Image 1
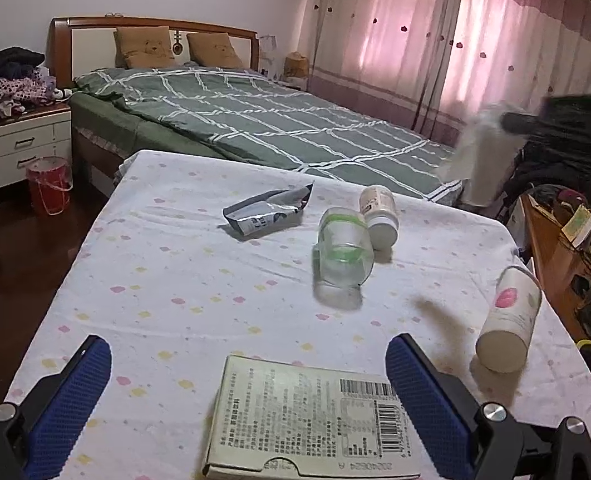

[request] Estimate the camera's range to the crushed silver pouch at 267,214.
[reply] Estimated at 370 mm.
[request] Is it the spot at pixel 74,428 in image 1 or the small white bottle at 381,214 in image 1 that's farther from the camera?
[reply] The small white bottle at 381,214 in image 1, by depth.
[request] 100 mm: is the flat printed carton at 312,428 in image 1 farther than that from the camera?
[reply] Yes.
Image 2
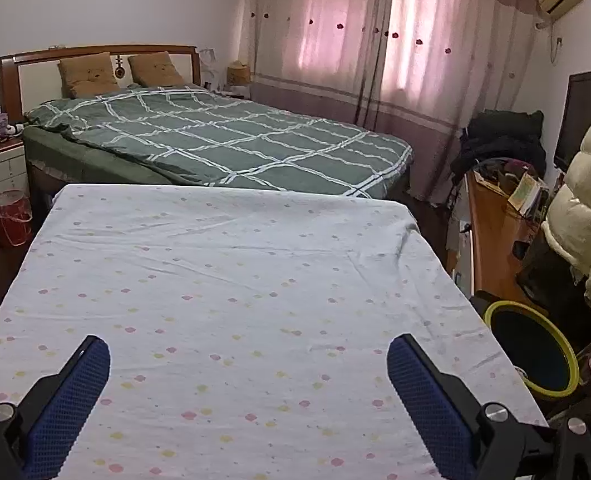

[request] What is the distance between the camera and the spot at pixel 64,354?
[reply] About 249 mm.
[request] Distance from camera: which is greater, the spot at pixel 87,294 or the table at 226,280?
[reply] The farther one is the table at 226,280.
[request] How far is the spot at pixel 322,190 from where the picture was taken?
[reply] 1188 mm.
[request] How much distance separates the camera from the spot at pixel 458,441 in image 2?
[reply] 66 mm or so.
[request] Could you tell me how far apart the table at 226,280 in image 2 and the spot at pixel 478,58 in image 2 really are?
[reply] It comes to 3156 mm.
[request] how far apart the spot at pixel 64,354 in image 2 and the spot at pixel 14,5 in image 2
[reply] It comes to 2454 mm.
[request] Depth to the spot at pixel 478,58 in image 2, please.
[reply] About 2431 mm from the camera.
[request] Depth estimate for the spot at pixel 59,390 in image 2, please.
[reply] I'd estimate 67 mm.
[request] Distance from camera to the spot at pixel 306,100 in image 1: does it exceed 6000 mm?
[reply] No.
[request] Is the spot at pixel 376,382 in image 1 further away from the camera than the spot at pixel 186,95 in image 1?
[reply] No.
